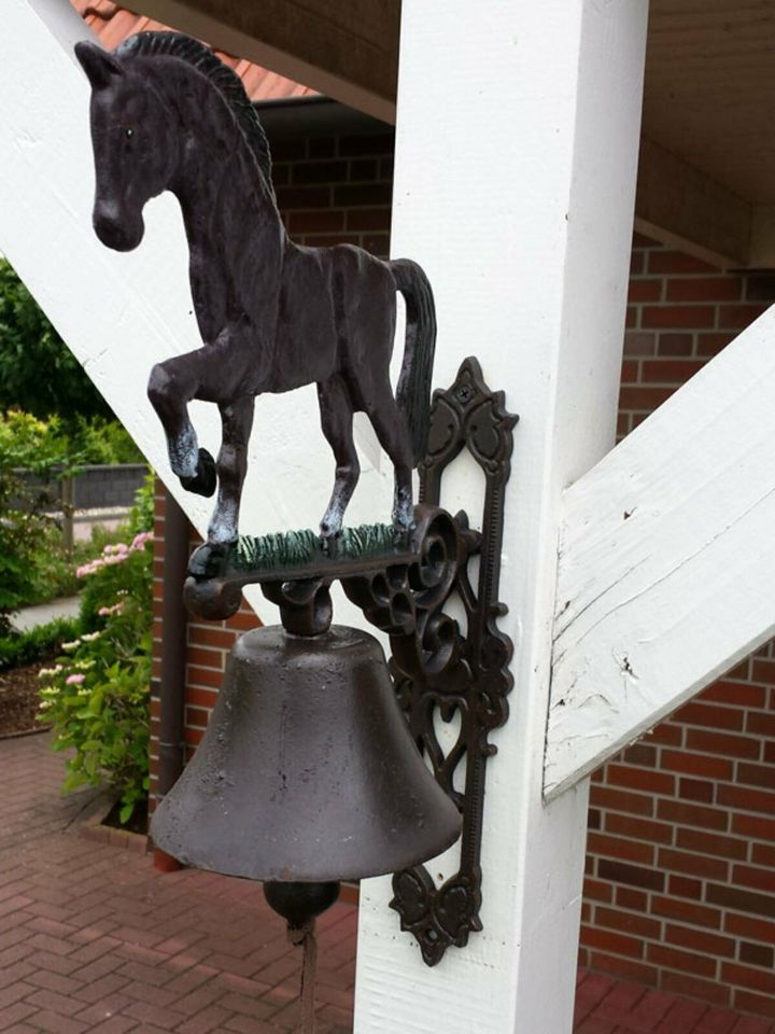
Would the bell go between two walls 8.6 inches apart? Reply YES or NO. YES
how long the decorative scrollwork seen at (456, 656) is? 9.4 inches
Compute the real length of the cast iron horse statue. 7.2 inches
I want to know how far the cast iron horse statue is from the camera. 22.9 inches
